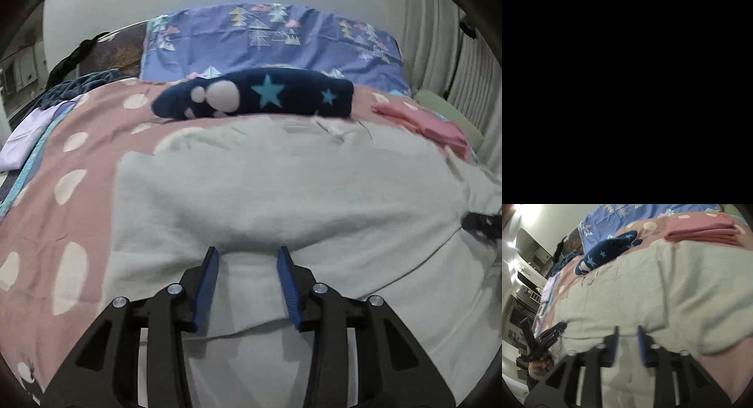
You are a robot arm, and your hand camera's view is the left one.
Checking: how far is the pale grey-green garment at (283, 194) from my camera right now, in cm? 14.3 cm.
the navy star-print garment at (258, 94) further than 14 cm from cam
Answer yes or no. yes
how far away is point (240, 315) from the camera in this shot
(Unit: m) It's about 0.090 m away.
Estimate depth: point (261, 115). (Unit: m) The depth is 0.292 m.
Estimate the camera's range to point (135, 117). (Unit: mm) Somewhere near 342 mm.
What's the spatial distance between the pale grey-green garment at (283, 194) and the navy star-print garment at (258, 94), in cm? Just about 21.2 cm.
